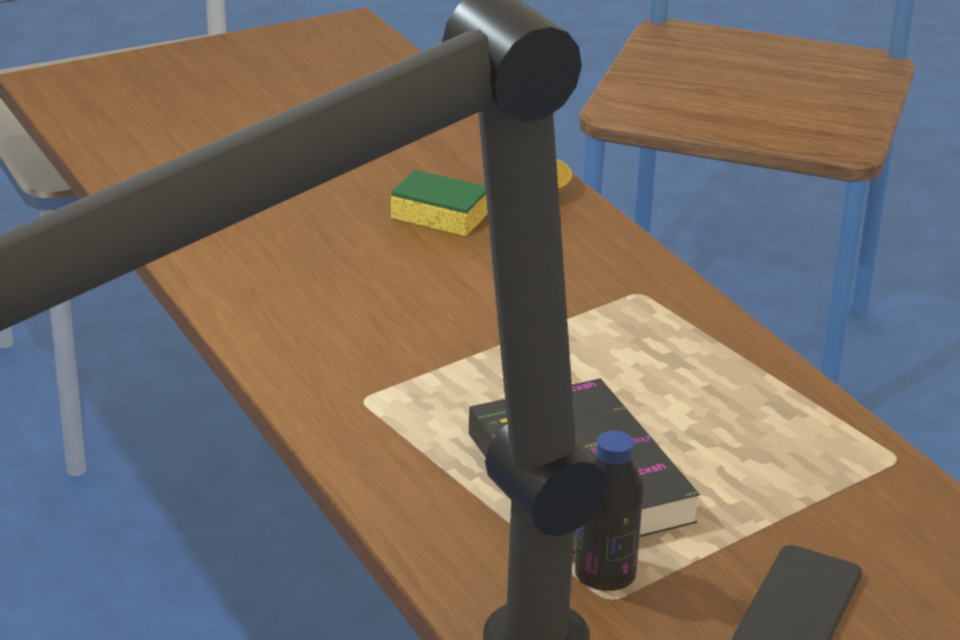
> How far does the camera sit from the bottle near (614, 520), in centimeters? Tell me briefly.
I'd say 163 centimeters.
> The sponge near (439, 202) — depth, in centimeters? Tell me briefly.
Around 218 centimeters.
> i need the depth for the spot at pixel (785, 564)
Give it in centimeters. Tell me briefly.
Somewhere near 169 centimeters.
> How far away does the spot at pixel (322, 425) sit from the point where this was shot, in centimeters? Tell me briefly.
Its depth is about 187 centimeters.
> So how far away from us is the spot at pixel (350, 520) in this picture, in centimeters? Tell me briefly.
174 centimeters or so.
